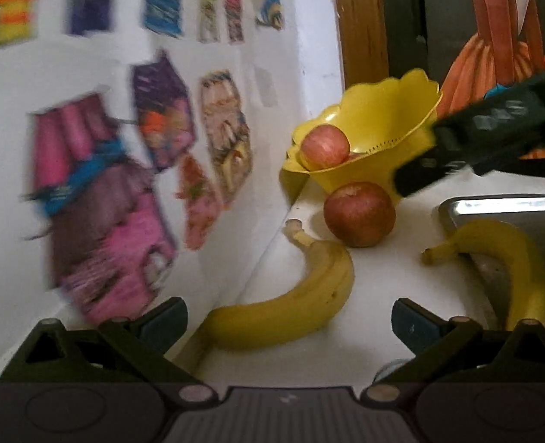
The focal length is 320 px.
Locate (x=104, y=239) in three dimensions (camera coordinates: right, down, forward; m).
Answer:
(-0.078, 0.008, 0.133)

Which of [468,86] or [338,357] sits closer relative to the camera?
[338,357]

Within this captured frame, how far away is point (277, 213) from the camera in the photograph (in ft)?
1.208

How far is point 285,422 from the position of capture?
48 millimetres

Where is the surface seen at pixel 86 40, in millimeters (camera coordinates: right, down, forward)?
(-84, -79, 107)

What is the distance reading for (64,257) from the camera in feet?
0.371

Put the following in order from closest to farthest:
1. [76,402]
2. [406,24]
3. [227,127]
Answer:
[76,402], [227,127], [406,24]

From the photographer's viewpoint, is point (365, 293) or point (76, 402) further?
point (365, 293)

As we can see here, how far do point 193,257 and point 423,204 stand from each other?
30.2 centimetres

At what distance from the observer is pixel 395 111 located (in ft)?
1.324

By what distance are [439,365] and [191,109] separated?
19.3 cm

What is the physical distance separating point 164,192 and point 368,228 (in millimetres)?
189

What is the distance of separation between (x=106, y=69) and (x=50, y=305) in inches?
4.21

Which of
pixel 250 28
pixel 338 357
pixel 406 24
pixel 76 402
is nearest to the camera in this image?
pixel 76 402

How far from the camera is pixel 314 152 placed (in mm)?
360

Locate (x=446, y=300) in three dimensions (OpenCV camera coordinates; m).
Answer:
(0.141, 0.064, 0.227)

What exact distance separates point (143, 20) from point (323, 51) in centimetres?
40.1

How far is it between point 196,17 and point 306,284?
21.3 centimetres

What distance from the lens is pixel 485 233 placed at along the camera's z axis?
8.92 inches

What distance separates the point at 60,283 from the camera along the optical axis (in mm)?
110

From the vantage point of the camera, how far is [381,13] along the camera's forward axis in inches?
16.12

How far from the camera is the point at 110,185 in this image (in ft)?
0.444

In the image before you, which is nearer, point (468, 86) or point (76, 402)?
point (76, 402)
